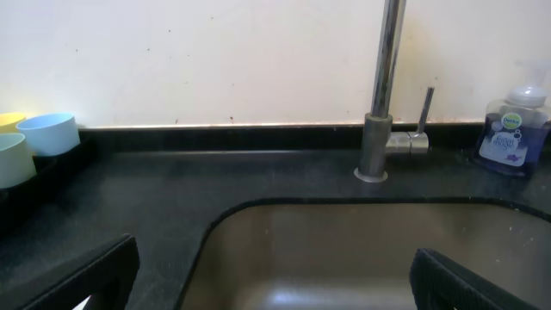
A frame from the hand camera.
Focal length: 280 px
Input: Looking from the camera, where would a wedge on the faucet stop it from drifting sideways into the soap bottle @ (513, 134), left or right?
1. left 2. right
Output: 2
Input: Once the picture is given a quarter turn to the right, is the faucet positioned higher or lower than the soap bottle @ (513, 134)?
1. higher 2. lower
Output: 1
